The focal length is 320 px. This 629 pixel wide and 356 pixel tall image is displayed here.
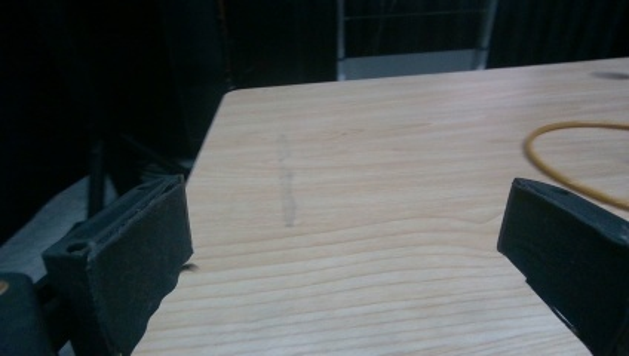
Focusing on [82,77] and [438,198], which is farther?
[82,77]

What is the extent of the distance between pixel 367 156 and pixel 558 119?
22.0 centimetres

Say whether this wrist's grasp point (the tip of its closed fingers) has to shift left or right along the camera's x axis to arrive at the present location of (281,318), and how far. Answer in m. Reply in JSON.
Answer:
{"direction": "left", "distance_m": 0.026}

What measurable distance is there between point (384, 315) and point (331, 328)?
2.6 cm

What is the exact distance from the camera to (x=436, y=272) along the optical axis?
0.168m

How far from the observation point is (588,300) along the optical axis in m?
0.067

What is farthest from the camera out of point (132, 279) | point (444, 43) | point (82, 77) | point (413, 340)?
point (444, 43)

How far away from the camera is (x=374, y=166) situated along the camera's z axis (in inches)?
10.54

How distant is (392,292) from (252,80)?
1.921 meters

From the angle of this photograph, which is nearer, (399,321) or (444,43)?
(399,321)

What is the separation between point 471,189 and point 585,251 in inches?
6.85

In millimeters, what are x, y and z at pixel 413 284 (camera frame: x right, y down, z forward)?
(51, 54, 162)

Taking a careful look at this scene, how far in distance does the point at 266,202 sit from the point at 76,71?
1154mm

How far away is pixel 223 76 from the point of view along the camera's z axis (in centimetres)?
135.1

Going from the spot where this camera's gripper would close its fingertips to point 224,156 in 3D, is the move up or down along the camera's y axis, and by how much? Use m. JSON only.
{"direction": "up", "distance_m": 0.027}

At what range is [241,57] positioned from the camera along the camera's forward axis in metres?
1.895

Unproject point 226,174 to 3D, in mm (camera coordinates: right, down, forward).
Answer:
(-73, -3, 271)

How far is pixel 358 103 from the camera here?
409 millimetres

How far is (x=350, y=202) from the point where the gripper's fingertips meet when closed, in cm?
11.6

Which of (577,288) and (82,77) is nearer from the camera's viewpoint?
(577,288)

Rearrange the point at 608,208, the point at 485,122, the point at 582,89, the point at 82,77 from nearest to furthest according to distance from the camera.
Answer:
the point at 608,208
the point at 485,122
the point at 582,89
the point at 82,77

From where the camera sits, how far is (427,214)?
0.210m

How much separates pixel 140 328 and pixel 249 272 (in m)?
0.110

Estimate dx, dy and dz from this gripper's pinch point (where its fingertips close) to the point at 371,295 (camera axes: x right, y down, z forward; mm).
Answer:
(18, 51, 45)

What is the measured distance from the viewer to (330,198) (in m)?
0.233

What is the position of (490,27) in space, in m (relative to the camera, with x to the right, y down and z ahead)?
(0.890, -0.755, 1.599)

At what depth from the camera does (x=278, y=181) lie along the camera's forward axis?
25.6 cm
